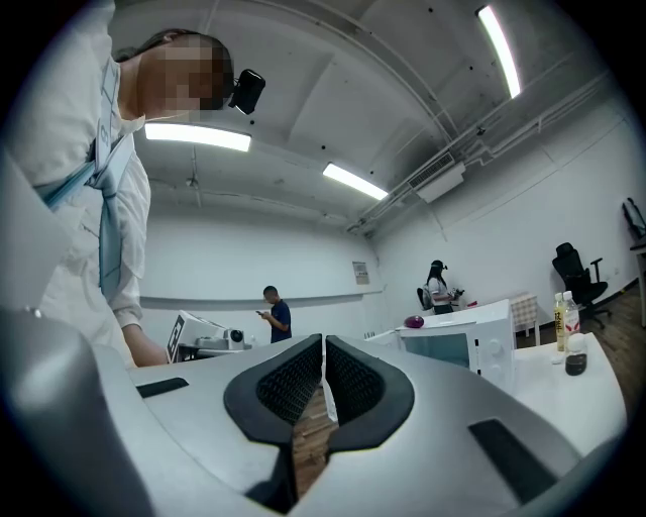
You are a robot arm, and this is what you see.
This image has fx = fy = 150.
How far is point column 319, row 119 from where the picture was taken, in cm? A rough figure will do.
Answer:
172 cm.
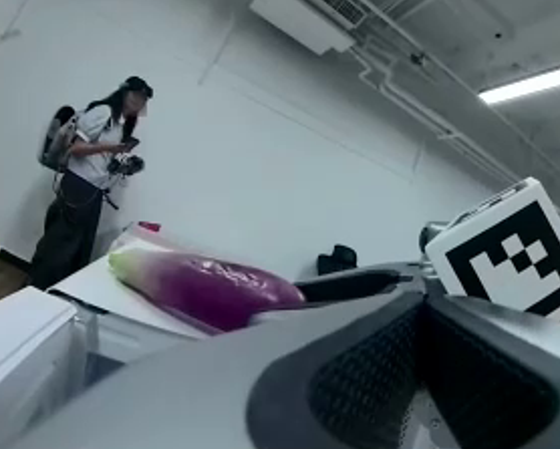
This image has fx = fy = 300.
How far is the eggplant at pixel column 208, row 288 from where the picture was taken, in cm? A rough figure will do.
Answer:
23 cm.
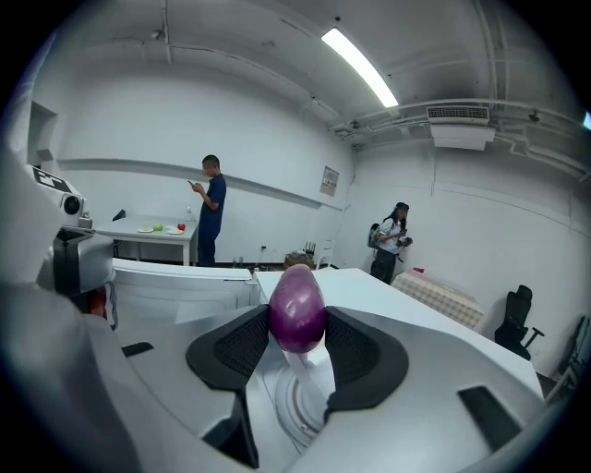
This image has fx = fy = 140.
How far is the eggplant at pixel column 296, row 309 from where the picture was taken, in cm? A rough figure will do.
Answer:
9 cm.
